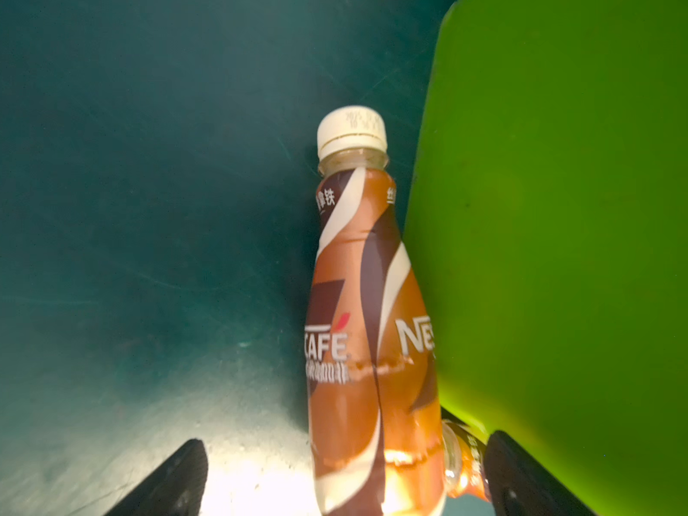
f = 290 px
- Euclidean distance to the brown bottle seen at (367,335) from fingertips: 4 cm
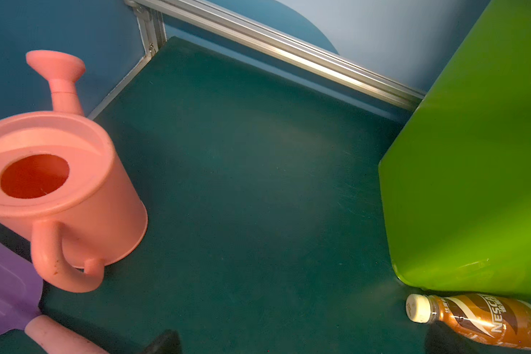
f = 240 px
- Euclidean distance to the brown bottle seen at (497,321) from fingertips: 33 cm
